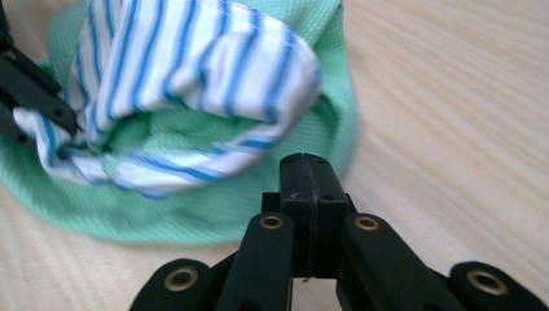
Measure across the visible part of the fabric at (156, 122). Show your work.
Physical size ≈ 14.8 cm
Edge pixels: (20, 122), (356, 122)
Apparent size = 356 − 20 = 336 px
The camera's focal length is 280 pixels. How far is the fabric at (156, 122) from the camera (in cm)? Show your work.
Distance from the camera = focal length × physical size ÷ apparent size = 280 × 14.8 ÷ 336 = 12.3 cm
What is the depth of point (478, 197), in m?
0.13
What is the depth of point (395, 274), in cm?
5.2
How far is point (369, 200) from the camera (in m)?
0.13
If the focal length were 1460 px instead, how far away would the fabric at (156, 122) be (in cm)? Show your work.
Distance from the camera = focal length × physical size ÷ apparent size = 1460 × 14.8 ÷ 336 = 64.3 cm
